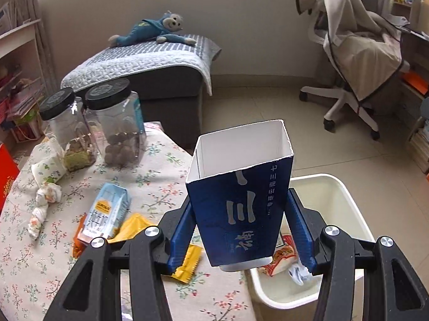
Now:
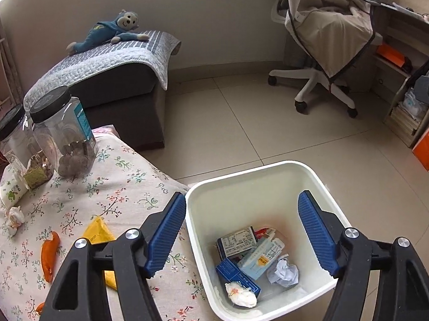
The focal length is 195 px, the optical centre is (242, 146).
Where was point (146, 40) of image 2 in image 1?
[193, 45]
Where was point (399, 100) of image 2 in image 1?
[419, 127]
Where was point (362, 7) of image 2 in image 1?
[393, 34]
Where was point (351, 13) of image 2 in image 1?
[383, 40]
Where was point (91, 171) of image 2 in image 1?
[141, 163]
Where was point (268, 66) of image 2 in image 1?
[300, 81]
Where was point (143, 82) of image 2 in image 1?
[191, 85]
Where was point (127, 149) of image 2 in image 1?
[177, 147]
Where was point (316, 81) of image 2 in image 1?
[344, 102]
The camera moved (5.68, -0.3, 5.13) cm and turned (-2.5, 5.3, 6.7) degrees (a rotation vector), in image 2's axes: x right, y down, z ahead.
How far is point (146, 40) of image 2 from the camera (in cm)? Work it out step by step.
In image 1: (193, 45)
Lens distortion: too large to triangulate
Depth by eye ≈ 57.0 cm
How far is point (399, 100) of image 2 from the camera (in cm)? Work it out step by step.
In image 1: (419, 127)
Lens distortion: too large to triangulate
Depth by eye ≈ 84.9 cm
